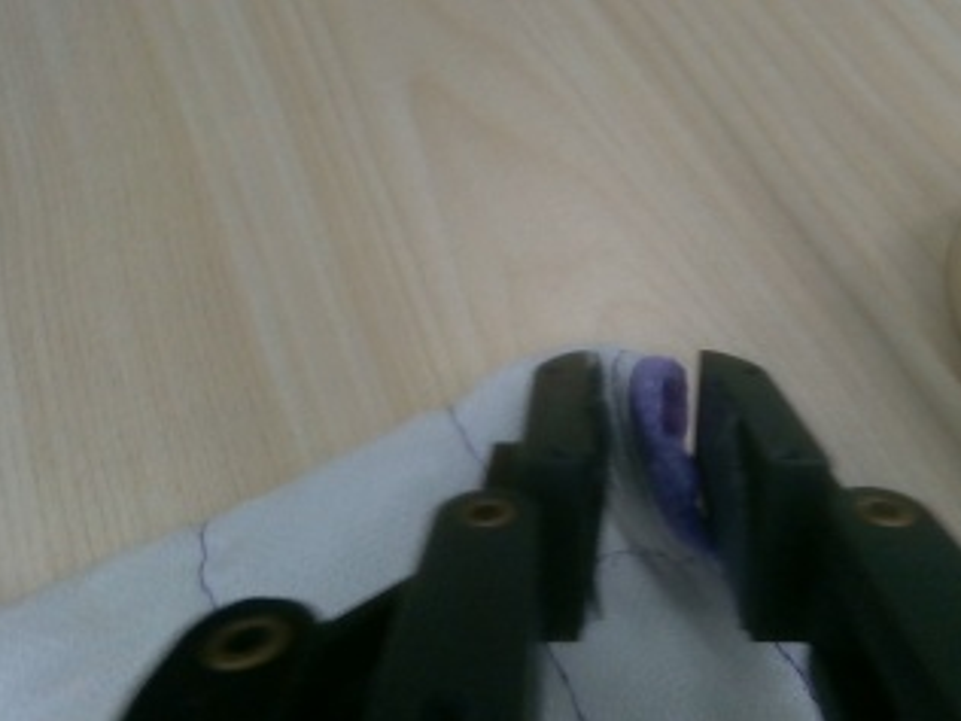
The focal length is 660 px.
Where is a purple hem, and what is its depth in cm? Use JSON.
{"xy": [661, 439], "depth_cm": 9.4}
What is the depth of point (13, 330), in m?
0.132
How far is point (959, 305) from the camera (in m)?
0.129
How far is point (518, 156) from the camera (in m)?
0.147
